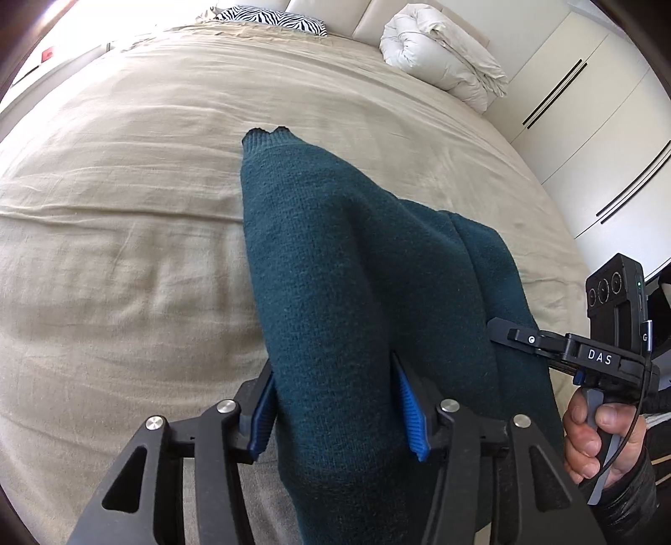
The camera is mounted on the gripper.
Input: what is the distance from camera to the spot at <213, 290> minus the distance to the spot at <310, 307>
Output: 0.040 m
Input: What depth does the camera see the spot at <229, 330> at?
Output: 0.129 m
Input: Is the spot at <290, 284> further away from the camera than the spot at <484, 129>?
Output: no
Input: How much distance separates the camera from the spot at <147, 335>?
Output: 0.107 m
Input: How far away does the spot at <311, 305> sit from the point where this was shot?
Output: 0.094 m
Input: How far is the spot at <484, 129> from the spot at <310, 307>?
Output: 1.173 m
